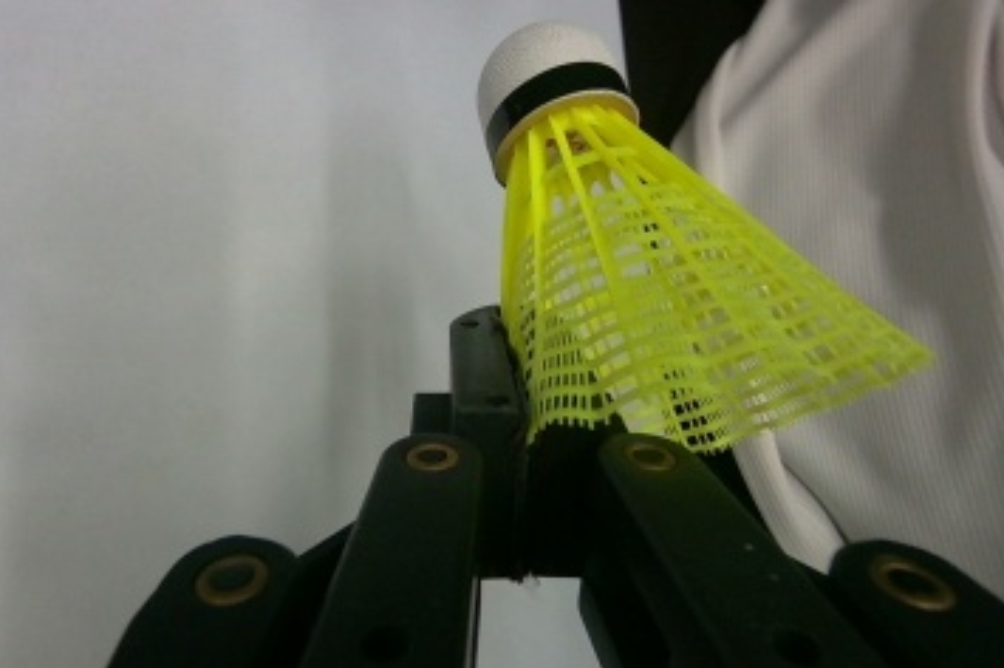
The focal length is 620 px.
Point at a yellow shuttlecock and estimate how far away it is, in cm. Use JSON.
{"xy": [683, 329], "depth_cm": 8.3}
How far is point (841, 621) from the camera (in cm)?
5.0
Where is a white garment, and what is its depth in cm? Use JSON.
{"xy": [864, 128], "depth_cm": 24.1}
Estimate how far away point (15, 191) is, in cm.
19.0
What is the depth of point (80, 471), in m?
0.179
